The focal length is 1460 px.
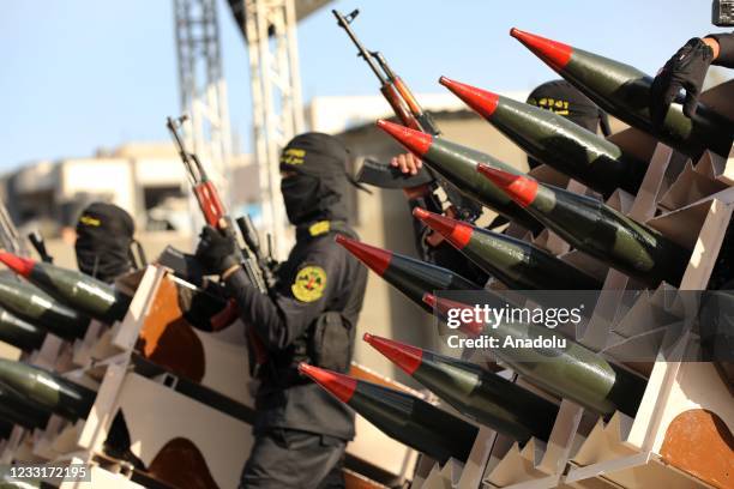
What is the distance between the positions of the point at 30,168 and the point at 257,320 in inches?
1948

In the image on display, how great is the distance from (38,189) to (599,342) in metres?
50.4

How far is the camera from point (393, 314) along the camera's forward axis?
1998 centimetres

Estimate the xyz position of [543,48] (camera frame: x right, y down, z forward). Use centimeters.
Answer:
(68, -75, 559)

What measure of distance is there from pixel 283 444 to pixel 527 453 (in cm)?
172

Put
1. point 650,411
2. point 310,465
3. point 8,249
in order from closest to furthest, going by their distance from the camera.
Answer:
point 650,411 < point 310,465 < point 8,249

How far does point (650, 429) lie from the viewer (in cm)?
522

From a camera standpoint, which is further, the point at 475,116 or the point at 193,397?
the point at 475,116

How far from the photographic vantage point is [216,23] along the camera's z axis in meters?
21.0

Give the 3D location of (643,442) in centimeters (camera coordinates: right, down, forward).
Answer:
(99, 71, 522)

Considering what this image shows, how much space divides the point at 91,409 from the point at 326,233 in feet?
5.66

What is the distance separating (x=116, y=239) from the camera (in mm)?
9609

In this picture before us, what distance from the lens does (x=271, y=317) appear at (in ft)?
23.8

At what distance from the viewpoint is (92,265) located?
9484mm

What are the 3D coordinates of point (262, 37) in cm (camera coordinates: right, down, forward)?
(-119, -234, 1655)

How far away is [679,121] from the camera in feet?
18.5

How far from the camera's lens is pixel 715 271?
18.0 feet

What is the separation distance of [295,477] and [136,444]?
1185mm

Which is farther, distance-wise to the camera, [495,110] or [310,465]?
[310,465]

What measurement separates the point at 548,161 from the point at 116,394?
10.5 feet

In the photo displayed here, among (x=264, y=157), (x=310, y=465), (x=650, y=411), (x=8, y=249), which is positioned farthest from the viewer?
(x=264, y=157)

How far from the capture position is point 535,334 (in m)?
5.55

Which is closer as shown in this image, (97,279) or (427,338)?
(97,279)
